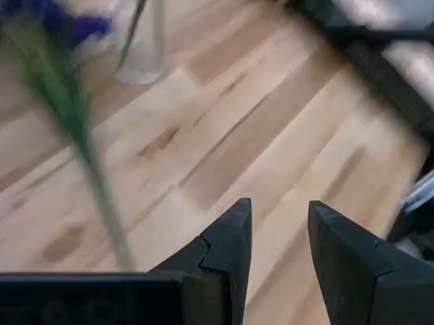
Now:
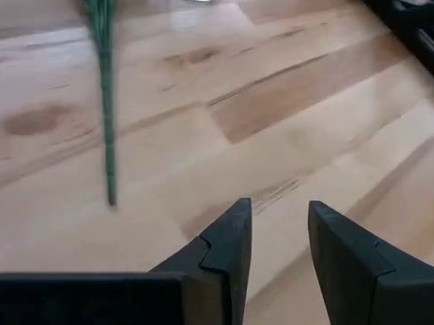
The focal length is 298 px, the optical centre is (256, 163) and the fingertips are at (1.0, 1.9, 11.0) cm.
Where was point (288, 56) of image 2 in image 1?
[236, 110]
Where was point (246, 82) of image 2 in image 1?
[206, 150]
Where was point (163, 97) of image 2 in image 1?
[145, 192]
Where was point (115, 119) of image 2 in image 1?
[117, 223]
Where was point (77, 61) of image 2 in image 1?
[74, 182]
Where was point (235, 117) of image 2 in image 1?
[203, 188]
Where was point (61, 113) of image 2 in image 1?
[79, 232]
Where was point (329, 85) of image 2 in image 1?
[274, 126]
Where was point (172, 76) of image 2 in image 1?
[148, 169]
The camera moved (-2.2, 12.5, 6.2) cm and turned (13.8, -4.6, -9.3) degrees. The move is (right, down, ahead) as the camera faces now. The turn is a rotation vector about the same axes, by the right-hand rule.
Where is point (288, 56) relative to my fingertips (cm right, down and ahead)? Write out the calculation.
Same point in image 1: (236, 110)
Lens distortion: small
With the camera's turn undone = (236, 110) rotated by (-13.8, 4.6, 9.3) degrees = (263, 182)
Disparity in y = 182 - 56 = 126 px
Pixels from centre = 182 - 163 = 19 px
Depth = (focal length × move down - pixels from centre × move ahead) / disparity = (298 × 12.5 - 19 × 6.2) / 126 = (3725 - 117.8) / 126 = 3607.2 / 126 = 28.6 cm
Right of the camera = (x - centre x) × depth / focal length = (288 - 256) × 28.6 / 298 = 3.1 cm
Down from the camera = (y - centre y) × depth / focal length = (56 - 163) × 28.6 / 298 = -10.3 cm
From the fingertips = (right, down, depth) - fingertips = (3.1, -10.3, 28.6) - (1.0, 1.9, 11.0) = (2.1, -12.2, 17.6) cm
Would closing now pinch that exact spot? no
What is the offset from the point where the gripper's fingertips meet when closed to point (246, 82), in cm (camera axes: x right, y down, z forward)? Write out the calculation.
Same point in image 1: (206, 150)
Lens distortion: small
With the camera's turn undone = (206, 150) rotated by (-13.8, 4.6, 9.3) degrees = (227, 216)
Disparity in y = 216 - 82 = 134 px
Pixels from centre = 216 - 163 = 53 px
Depth = (focal length × move down - pixels from centre × move ahead) / disparity = (298 × 12.5 - 53 × 6.2) / 134 = (3725 - 328.6) / 134 = 3396.4 / 134 = 25.3 cm
Right of the camera = (x - centre x) × depth / focal length = (246 - 256) × 25.3 / 298 = -0.8 cm
Down from the camera = (y - centre y) × depth / focal length = (82 - 163) × 25.3 / 298 = -6.9 cm
From the fingertips = (right, down, depth) - fingertips = (-0.8, -6.9, 25.3) - (1.0, 1.9, 11.0) = (-1.8, -8.8, 14.3) cm
Would closing now pinch that exact spot? no
